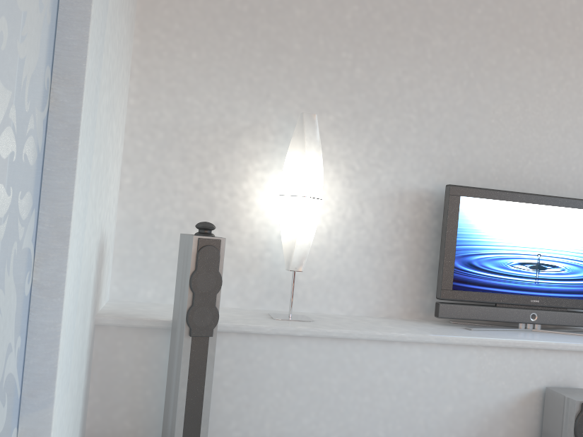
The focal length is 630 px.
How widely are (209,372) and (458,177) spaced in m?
2.23

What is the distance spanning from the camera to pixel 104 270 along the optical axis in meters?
3.47

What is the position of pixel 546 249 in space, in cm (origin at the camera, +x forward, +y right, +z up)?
(416, 171, -21)

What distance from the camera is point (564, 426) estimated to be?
3.51m

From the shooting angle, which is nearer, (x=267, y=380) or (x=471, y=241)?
(x=267, y=380)

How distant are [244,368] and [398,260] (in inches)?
53.7

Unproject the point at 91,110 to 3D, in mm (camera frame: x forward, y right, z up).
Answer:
(2477, -780, 422)

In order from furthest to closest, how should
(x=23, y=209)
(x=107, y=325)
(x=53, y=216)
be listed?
(x=107, y=325)
(x=53, y=216)
(x=23, y=209)

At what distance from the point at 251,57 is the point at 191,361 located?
2008 millimetres

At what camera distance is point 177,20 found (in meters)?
3.96

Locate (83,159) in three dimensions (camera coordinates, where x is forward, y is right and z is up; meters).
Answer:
(2.38, -0.78, 0.22)

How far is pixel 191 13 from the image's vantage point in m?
3.98

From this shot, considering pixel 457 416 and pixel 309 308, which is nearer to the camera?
pixel 457 416

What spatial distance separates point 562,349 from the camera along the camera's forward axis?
3.73 meters

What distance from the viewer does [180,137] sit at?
397 cm

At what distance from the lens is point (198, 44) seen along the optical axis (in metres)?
3.99

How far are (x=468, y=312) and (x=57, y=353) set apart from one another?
273cm

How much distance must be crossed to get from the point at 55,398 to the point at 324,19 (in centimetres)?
295

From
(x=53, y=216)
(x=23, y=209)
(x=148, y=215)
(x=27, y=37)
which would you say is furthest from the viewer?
(x=148, y=215)

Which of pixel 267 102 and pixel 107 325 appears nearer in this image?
pixel 107 325

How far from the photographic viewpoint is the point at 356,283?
4.17m

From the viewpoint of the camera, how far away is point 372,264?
4188 millimetres

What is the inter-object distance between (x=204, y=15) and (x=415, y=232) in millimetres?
1982
